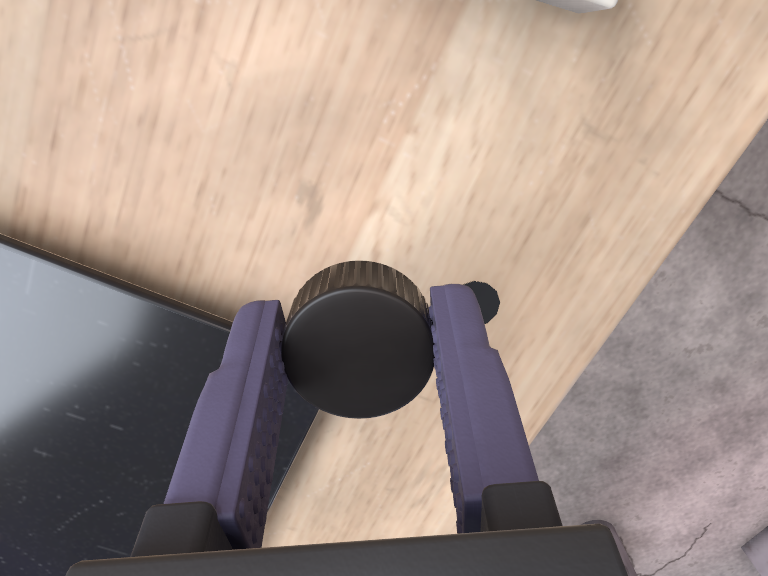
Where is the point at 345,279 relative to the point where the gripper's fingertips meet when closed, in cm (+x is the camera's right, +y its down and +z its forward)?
(-0.2, -0.9, -1.3)

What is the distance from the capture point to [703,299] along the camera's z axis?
1.176m

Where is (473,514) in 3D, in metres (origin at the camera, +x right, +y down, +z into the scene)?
(0.014, 0.036, 0.083)

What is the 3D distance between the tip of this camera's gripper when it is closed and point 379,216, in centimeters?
5.8

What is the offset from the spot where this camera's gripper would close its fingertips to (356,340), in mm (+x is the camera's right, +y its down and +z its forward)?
(0, 4, -12)

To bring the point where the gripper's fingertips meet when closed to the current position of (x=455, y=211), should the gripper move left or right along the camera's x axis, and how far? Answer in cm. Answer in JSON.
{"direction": "right", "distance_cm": 3.1}

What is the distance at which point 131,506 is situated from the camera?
0.684 ft

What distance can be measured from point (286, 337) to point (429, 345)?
0.032 meters

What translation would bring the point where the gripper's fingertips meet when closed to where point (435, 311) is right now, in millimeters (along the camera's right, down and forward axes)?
(18, -2, -14)

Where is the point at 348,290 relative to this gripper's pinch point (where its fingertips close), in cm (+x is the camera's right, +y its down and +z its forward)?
(-0.1, -0.7, -1.7)

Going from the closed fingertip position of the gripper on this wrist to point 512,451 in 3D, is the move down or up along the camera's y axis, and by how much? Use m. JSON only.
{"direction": "down", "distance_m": 0.019}

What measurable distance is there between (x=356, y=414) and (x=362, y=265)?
0.118 ft

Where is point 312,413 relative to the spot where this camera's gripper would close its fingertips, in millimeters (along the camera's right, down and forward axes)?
(-20, 38, 60)

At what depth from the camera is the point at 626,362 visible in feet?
4.080

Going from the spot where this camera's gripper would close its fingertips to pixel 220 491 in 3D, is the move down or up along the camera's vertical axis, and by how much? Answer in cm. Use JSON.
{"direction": "down", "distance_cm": 2.6}

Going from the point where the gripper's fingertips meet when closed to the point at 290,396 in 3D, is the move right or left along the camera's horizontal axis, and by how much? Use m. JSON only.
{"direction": "left", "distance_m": 0.027}

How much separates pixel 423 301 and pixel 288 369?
3.6 cm

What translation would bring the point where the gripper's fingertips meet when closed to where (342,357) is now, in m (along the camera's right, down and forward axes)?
(-0.003, 0.008, -0.010)

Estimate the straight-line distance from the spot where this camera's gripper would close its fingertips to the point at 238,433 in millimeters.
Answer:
45

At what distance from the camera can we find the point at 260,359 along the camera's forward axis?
0.358ft
